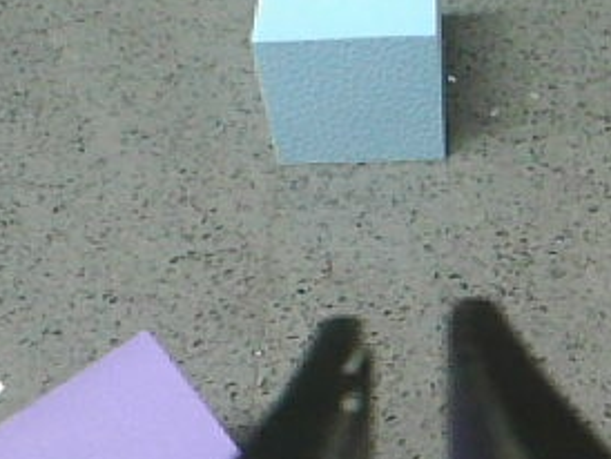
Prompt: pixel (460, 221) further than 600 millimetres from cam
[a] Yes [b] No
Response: [b]

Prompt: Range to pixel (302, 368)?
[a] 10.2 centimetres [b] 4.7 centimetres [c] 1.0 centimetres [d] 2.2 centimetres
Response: [a]

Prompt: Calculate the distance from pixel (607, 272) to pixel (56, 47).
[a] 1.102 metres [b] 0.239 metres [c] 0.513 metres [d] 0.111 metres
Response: [b]

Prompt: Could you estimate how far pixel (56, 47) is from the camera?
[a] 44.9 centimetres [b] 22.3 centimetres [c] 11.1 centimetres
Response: [a]

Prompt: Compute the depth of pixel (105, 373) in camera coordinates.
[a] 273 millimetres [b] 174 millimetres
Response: [a]

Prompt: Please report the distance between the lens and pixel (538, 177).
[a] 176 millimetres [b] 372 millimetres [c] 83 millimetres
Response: [b]

